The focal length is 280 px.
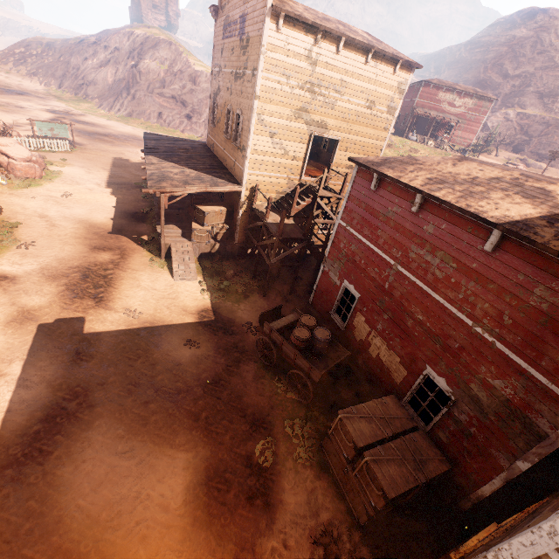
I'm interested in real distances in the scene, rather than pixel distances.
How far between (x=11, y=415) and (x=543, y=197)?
13832mm

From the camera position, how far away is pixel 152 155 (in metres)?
17.4

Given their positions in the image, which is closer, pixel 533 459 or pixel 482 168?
pixel 533 459

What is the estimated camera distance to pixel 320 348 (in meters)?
9.50

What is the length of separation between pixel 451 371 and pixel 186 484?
705cm

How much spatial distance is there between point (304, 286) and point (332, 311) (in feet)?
15.2

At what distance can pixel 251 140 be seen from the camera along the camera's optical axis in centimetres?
1312

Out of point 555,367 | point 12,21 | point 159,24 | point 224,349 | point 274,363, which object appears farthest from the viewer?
point 12,21

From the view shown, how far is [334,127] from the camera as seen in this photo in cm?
1431

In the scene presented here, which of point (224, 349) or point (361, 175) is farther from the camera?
point (224, 349)

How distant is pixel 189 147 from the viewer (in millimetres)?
20250

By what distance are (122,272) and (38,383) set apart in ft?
20.0

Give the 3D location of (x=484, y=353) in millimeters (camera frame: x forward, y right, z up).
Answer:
(6082, 4457, -1606)

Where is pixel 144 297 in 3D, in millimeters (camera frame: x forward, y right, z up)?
(12086, -5835, -774)

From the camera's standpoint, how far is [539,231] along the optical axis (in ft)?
17.0

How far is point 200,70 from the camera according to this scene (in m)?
49.5

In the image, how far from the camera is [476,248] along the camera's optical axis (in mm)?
6148

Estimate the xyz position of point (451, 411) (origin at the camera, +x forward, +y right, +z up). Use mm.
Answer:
(6832, 4195, -3235)

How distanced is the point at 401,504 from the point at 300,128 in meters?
14.9

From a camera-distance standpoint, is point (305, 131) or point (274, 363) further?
point (305, 131)

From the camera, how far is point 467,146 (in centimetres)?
4088

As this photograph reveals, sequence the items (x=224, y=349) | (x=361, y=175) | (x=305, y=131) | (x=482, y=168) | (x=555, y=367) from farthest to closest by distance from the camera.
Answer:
(x=305, y=131)
(x=224, y=349)
(x=361, y=175)
(x=482, y=168)
(x=555, y=367)

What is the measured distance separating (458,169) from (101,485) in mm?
11970
